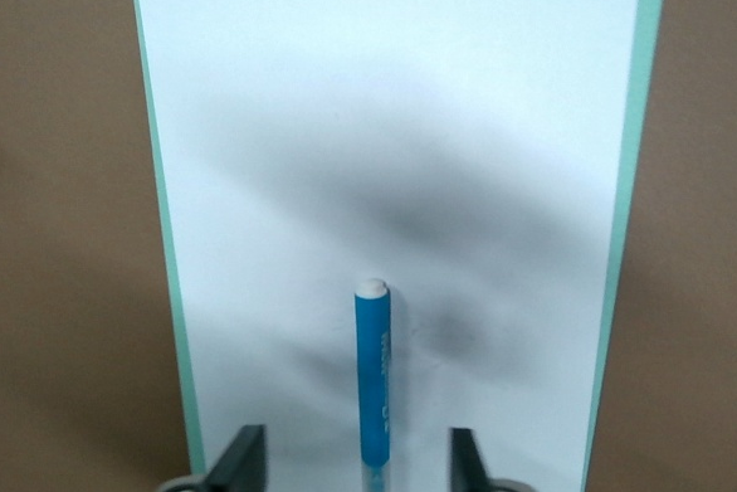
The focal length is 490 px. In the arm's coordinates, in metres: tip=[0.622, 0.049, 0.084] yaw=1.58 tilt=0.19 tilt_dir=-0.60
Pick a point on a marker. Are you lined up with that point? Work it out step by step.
Marker: pixel (374, 374)
Where the gripper would land: (385, 358)
Offset right in the picture ≈ -0.006 m
Offset up in the picture ≈ -0.008 m
Picture right, in the arm's axes = (cos(yaw), sin(yaw)) = (cos(1.58), sin(1.58)) = (-0.009, 1.000)
Picture up, in the arm's axes = (-sin(yaw), cos(yaw)) = (-1.000, -0.009)
Move = offset right × picture right + offset up × picture up = -0.006 × (-0.009, 1.000) + (-0.008) × (-1.000, -0.009) = (0.008, -0.006) m
Target = tip + move = (0.622, 0.049) + (0.008, -0.006) = (0.630, 0.043) m
Distance to move = √(0.008² + (-0.006)²) = 0.010 m
Lined up (within 0.02 m)? 0.010 < 0.02, so yes
